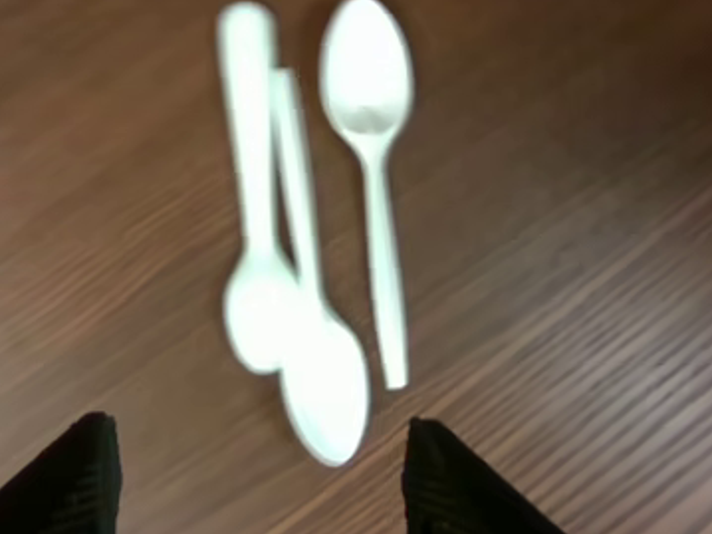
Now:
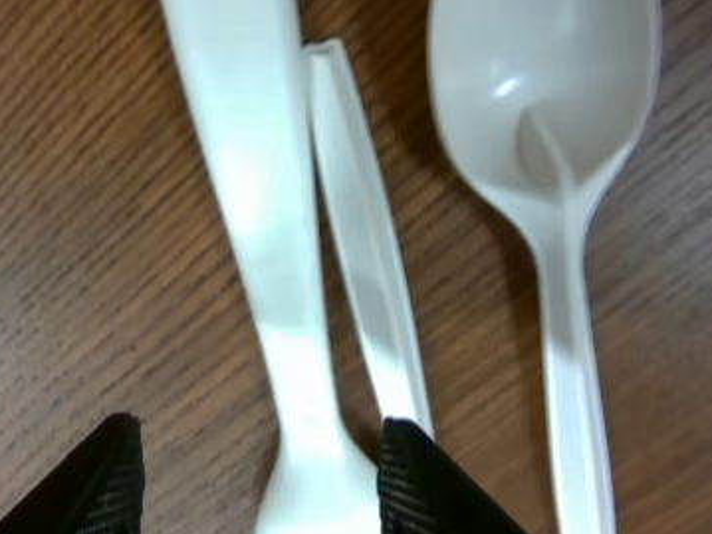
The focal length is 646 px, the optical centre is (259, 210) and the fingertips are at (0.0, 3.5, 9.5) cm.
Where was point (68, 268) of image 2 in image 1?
[155, 156]
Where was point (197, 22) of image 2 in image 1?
[233, 59]
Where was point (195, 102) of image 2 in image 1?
[227, 91]
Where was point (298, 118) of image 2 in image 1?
[270, 99]
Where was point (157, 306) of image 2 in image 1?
[195, 176]
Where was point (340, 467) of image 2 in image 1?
[274, 258]
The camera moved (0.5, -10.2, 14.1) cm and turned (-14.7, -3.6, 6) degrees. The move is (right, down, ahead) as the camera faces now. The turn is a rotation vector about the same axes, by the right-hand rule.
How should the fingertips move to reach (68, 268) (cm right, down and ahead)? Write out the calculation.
Same point in image 1: (155, 156)
Lens distortion: small
With the camera's turn undone = (155, 156) rotated by (14.7, 3.6, -6) degrees = (178, -7)
Parallax in y = -7 - 268 = -275 px
Pixels from centre = -7 - 210 = -217 px
Depth = (focal length × move down - pixels from centre × move ahead) / parallax = (646 × (-10.2) - (-217) × 14.1) / (-275) = (-6589.2 - (-3059.7)) / (-275) = -3529.5 / (-275) = 12.8 cm
Right of the camera = (x - centre x) × depth / focal length = (68 - 259) × 12.8 / 646 = -3.8 cm
Down from the camera = (y - centre y) × depth / focal length = (268 - 210) × 12.8 / 646 = 1.1 cm
From the fingertips = (right, down, depth) - fingertips = (-3.8, 1.1, 12.8) - (0.0, 3.5, 9.5) = (-3.8, -2.4, 3.3) cm
Would the fingertips close on that exact spot? no
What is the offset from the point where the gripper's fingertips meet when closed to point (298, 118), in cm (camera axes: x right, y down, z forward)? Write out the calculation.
Same point in image 1: (270, 99)
Lens distortion: small
With the camera's turn undone = (270, 99) rotated by (14.7, 3.6, -6) degrees = (292, -87)
Parallax in y = -87 - 118 = -205 px
Pixels from centre = -87 - 210 = -297 px
Depth = (focal length × move down - pixels from centre × move ahead) / parallax = (646 × (-10.2) - (-297) × 14.1) / (-205) = (-6589.2 - (-4187.7)) / (-205) = -2401.5 / (-205) = 11.7 cm
Right of the camera = (x - centre x) × depth / focal length = (298 - 259) × 11.7 / 646 = 0.7 cm
Down from the camera = (y - centre y) × depth / focal length = (118 - 210) × 11.7 / 646 = -1.7 cm
From the fingertips = (right, down, depth) - fingertips = (0.7, -1.7, 11.7) - (0.0, 3.5, 9.5) = (0.7, -5.2, 2.2) cm
Would the fingertips close on that exact spot? no
